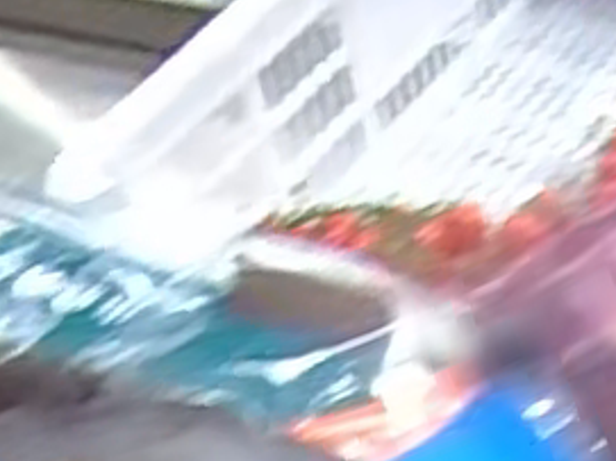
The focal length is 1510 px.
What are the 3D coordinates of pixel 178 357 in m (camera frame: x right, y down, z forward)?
(-0.043, 0.043, 0.509)

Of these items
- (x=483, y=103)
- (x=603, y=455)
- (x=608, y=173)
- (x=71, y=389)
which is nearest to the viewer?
(x=603, y=455)

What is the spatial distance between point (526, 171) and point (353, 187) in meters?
0.103

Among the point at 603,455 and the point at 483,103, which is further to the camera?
the point at 483,103

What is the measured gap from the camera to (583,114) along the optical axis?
935 mm

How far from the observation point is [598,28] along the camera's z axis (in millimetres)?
957

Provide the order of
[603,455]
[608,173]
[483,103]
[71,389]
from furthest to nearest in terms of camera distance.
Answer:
[483,103], [608,173], [71,389], [603,455]

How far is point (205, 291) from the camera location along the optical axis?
0.507 m

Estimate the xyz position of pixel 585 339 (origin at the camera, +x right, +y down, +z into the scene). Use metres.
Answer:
(0.064, 0.025, 0.353)

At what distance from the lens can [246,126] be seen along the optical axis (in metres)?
0.821

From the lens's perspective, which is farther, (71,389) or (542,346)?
(71,389)

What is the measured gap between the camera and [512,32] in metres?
0.998

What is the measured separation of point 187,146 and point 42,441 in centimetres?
25.0

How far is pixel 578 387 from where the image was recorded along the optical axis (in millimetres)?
347

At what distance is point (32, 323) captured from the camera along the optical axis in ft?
1.741

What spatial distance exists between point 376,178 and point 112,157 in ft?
0.691

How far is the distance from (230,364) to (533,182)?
436 mm

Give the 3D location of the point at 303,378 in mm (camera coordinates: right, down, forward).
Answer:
(-1, 46, 476)

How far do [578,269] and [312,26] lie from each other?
48.3 centimetres

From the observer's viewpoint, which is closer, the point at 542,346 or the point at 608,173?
the point at 542,346

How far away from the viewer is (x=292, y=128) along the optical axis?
2.799ft

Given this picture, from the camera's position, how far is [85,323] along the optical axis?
20.65 inches

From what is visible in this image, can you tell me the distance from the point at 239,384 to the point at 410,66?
1.529 feet
